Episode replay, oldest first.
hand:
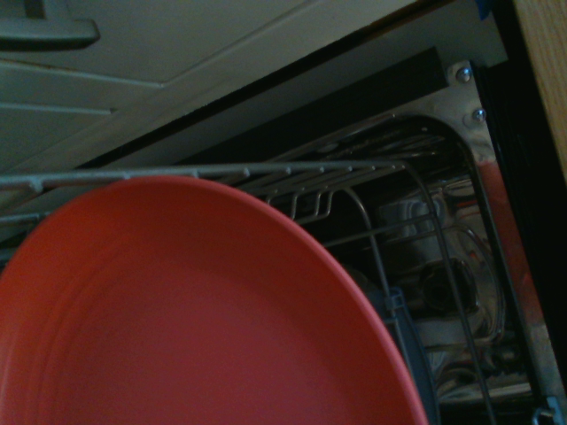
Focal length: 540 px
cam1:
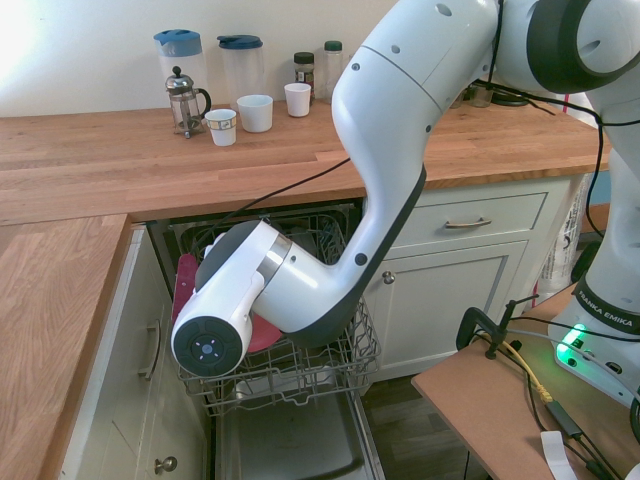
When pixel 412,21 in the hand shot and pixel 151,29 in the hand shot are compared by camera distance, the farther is pixel 412,21 in the hand shot.
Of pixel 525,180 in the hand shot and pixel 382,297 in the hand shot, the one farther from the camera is pixel 382,297 in the hand shot.
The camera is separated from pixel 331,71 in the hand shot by 0.37 m.
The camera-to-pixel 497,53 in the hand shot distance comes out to 0.32 m.
